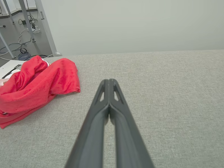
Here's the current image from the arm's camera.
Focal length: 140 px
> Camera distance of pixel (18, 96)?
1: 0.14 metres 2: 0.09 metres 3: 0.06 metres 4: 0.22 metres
4: 0.22 metres
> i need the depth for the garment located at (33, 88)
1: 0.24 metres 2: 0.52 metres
1: 0.24 metres
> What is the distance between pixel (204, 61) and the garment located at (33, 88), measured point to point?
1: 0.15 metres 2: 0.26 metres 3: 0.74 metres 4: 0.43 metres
4: 0.43 metres
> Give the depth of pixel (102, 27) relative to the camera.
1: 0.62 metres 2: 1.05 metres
1: 0.62 metres
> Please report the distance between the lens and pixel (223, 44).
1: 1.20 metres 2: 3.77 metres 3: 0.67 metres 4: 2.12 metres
3: 0.67 metres
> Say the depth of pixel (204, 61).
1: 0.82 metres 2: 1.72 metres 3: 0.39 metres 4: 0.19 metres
3: 0.39 metres
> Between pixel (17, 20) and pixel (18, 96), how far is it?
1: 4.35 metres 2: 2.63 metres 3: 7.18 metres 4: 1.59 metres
2: 2.63 metres
